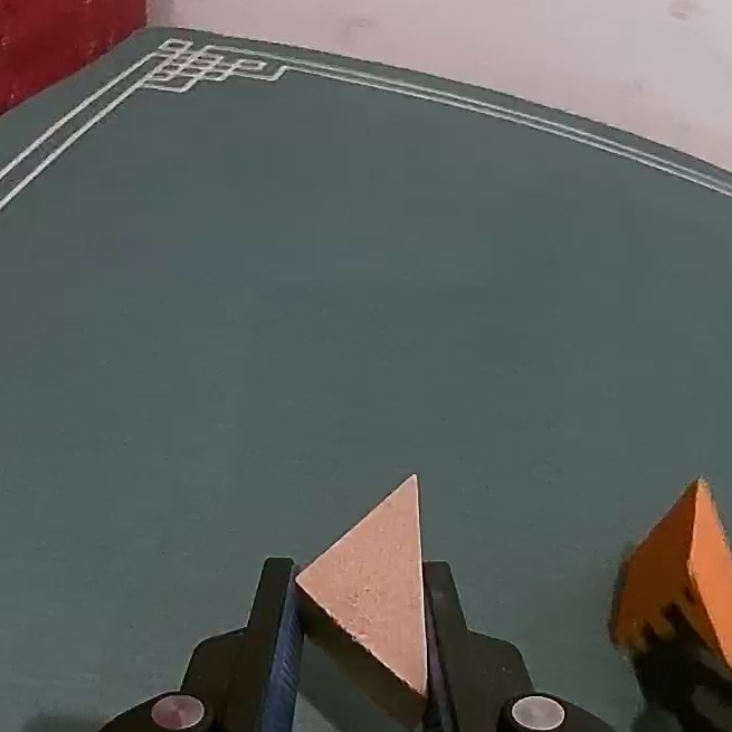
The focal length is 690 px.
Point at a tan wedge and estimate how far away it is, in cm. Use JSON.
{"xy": [376, 600], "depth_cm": 10.1}
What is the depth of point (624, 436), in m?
0.218
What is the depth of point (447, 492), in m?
0.193
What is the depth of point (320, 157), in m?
0.308
